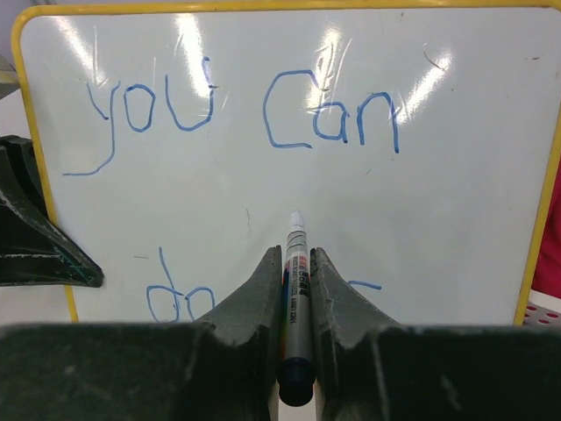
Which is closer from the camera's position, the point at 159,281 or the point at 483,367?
the point at 483,367

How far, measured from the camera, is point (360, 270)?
26.8 centimetres

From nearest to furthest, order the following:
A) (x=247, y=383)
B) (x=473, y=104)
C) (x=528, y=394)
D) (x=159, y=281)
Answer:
(x=528, y=394) → (x=247, y=383) → (x=473, y=104) → (x=159, y=281)

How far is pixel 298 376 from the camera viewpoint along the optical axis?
0.267 ft

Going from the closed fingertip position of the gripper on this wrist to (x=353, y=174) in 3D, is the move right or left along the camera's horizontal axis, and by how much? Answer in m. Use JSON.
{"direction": "right", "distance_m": 0.042}

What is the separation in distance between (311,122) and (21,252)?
23.2 centimetres

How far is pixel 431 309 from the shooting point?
0.876 feet

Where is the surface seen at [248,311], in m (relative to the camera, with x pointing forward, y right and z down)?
(0.085, -0.007, 0.023)

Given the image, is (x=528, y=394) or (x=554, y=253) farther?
(x=554, y=253)

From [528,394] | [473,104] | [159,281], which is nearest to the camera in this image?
[528,394]

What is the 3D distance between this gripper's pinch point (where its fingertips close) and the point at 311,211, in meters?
0.115

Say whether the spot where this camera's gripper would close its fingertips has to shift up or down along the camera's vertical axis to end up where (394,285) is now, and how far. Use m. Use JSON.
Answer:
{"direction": "down", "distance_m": 0.037}

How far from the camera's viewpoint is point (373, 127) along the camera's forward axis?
0.773 ft

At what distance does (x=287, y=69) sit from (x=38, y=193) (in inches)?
8.43

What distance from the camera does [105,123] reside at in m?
0.275

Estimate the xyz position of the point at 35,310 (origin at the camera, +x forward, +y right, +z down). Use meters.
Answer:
(0.412, -0.258, 0.105)

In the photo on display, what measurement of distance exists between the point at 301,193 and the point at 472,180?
0.363ft

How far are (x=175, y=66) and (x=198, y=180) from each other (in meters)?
0.077

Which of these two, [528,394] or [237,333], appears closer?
[528,394]

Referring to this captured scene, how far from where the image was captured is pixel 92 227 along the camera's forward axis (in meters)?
0.301

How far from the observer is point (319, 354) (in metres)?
0.081

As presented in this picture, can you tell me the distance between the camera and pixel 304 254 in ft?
0.476

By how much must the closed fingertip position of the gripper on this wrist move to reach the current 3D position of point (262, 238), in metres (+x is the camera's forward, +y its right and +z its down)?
(0.126, -0.019, 0.003)

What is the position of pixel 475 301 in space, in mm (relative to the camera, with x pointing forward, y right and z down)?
(259, 138, 64)

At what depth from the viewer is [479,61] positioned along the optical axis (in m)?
0.212

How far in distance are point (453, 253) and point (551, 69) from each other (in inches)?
4.90

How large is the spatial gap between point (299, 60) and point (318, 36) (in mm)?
18
